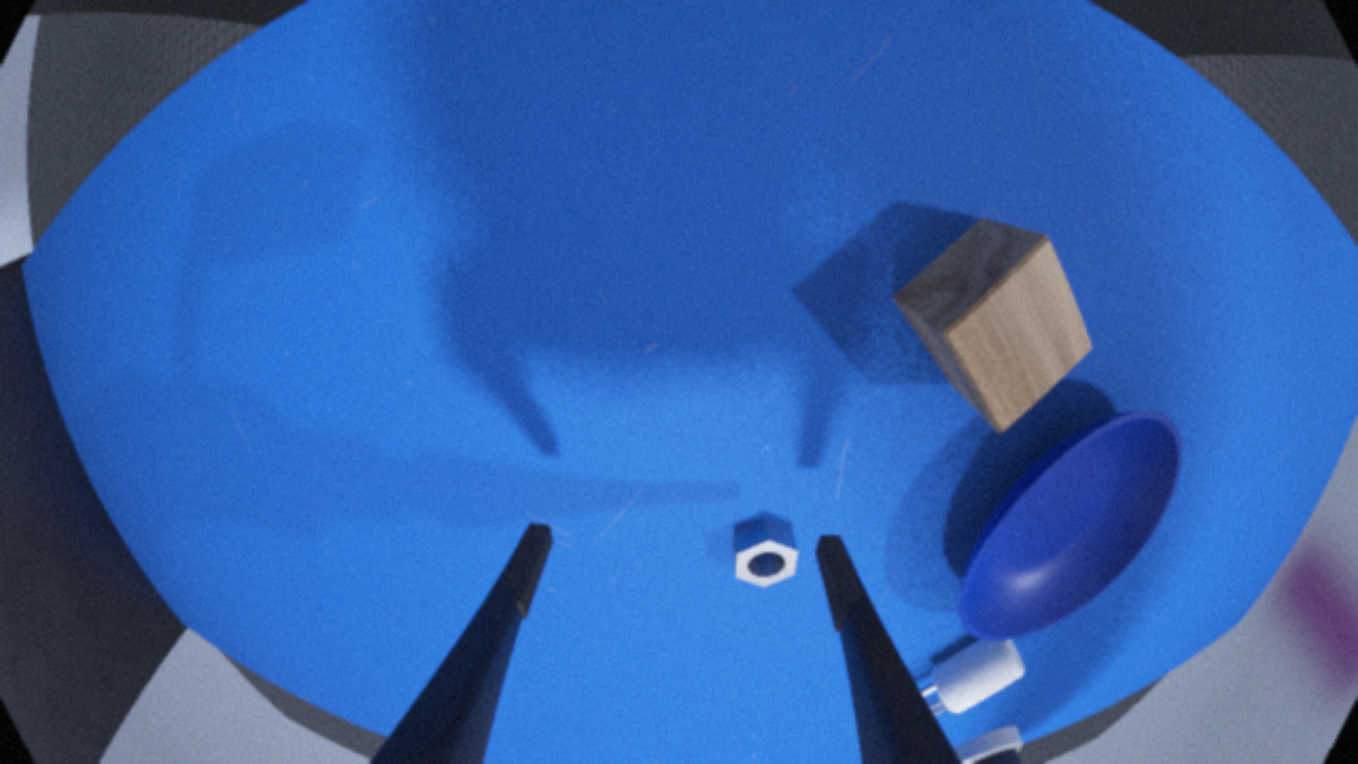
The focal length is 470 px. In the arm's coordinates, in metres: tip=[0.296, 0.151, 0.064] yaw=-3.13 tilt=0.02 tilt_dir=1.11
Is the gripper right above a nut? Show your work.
Nut: at (769, 563)
Spot straight below the gripper: (687, 482)
Error right in the picture ≈ 0.029 m
Error up in the picture ≈ -0.031 m
Picture right, in the arm's axes = (cos(yaw), sin(yaw)) = (cos(-3.13), sin(-3.13)) = (-1.000, -0.012)
Picture up, in the arm's axes = (-sin(yaw), cos(yaw)) = (0.012, -1.000)
Move = error right * picture right + error up * picture up = 0.029 * (-1.000, -0.012) + (-0.031) * (0.012, -1.000) = (-0.029, 0.031) m
New position = tip + move = (0.296, 0.151) + (-0.029, 0.031) = (0.267, 0.182) m
Length of the move = sqrt((-0.029)^2 + 0.031^2) = 0.042 m
Lined up (within 0.02 m)? 0.042 >= 0.02, so no
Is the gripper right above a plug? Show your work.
Plug: at (972, 675)
Spot straight below the gripper: (687, 482)
Error right in the picture ≈ 0.140 m
Error up in the picture ≈ -0.106 m
Picture right, in the arm's axes = (cos(yaw), sin(yaw)) = (cos(-3.13), sin(-3.13)) = (-1.000, -0.012)
Picture up, in the arm's axes = (-sin(yaw), cos(yaw)) = (0.012, -1.000)
Move = error right * picture right + error up * picture up = 0.140 * (-1.000, -0.012) + (-0.106) * (0.012, -1.000) = (-0.141, 0.104) m
New position = tip + move = (0.296, 0.151) + (-0.141, 0.104) = (0.155, 0.255) m
Length of the move = sqrt((-0.141)^2 + 0.104^2) = 0.175 m
Lined up (within 0.02 m)? 0.175 >= 0.02, so no
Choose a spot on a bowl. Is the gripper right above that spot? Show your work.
Bowl: at (1070, 525)
Spot straight below the gripper: (687, 482)
Error right in the picture ≈ 0.162 m
Error up in the picture ≈ -0.025 m
Picture right, in the arm's axes = (cos(yaw), sin(yaw)) = (cos(-3.13), sin(-3.13)) = (-1.000, -0.012)
Picture up, in the arm's axes = (-sin(yaw), cos(yaw)) = (0.012, -1.000)
Move = error right * picture right + error up * picture up = 0.162 * (-1.000, -0.012) + (-0.025) * (0.012, -1.000) = (-0.162, 0.023) m
New position = tip + move = (0.296, 0.151) + (-0.162, 0.023) = (0.134, 0.174) m
Length of the move = sqrt((-0.162)^2 + 0.023^2) = 0.164 m
Lined up (within 0.02 m)? 0.164 >= 0.02, so no
